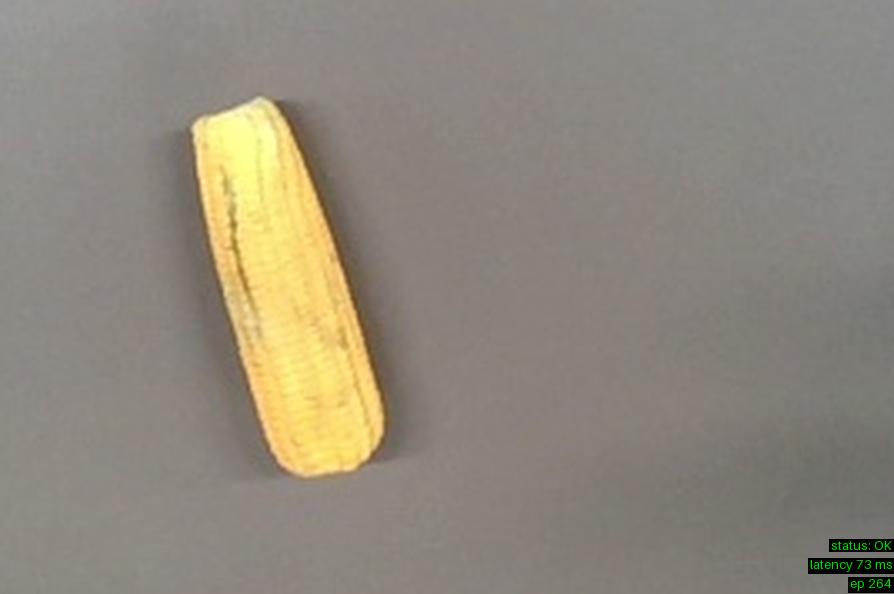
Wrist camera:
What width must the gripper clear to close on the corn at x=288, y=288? 5.1 centimetres
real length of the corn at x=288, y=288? 15.1 centimetres
